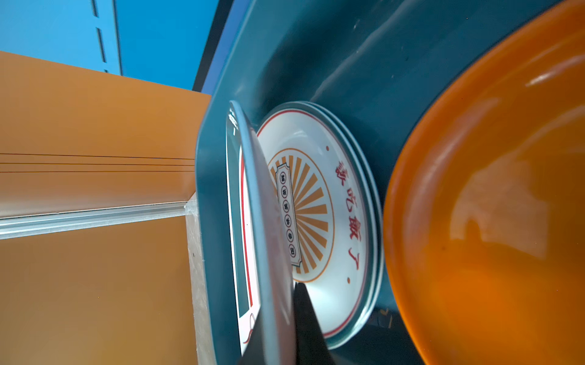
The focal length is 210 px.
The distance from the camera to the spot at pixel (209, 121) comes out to 0.211 m.
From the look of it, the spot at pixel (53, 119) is 0.239 m from the camera.
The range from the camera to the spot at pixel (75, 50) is 0.170 m.
